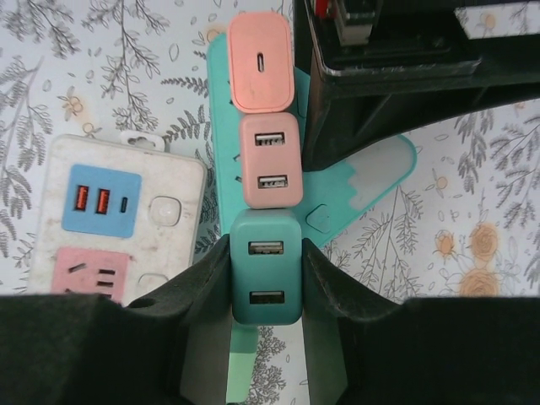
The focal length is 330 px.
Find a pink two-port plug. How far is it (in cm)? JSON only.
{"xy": [270, 161], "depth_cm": 14.3}
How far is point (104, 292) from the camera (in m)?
0.17
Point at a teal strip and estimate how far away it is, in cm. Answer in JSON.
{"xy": [371, 180], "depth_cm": 19.0}
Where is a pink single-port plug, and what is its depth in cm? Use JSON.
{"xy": [262, 62], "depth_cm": 14.0}
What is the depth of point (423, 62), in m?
0.10
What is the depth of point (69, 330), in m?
0.03
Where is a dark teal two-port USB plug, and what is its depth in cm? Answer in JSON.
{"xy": [266, 268], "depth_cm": 11.9}
